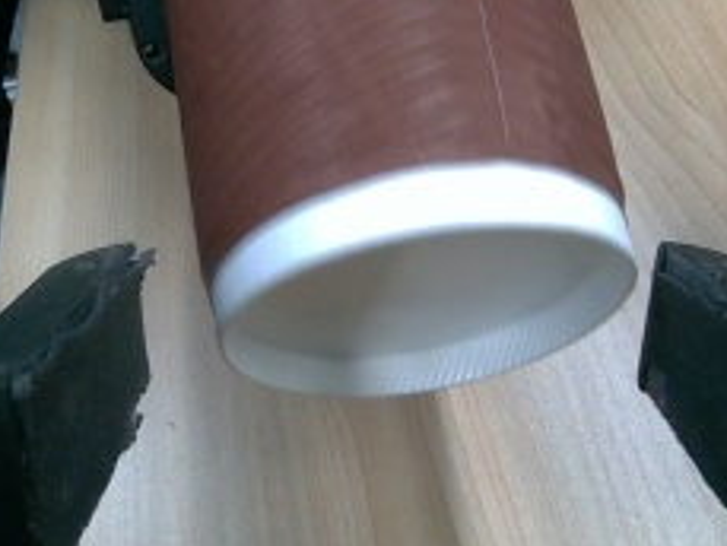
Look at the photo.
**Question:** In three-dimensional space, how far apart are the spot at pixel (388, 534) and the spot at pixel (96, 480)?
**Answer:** 119 millimeters

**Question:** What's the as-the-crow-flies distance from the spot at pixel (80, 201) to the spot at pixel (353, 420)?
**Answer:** 136 millimeters

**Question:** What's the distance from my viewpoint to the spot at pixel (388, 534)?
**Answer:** 185 millimeters

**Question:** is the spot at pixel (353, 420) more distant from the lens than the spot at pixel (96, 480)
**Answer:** yes

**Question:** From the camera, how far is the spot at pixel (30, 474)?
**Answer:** 66 millimeters

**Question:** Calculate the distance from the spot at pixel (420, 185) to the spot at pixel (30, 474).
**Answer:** 51 millimeters

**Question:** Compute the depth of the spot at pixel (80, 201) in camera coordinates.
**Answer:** 255 millimeters

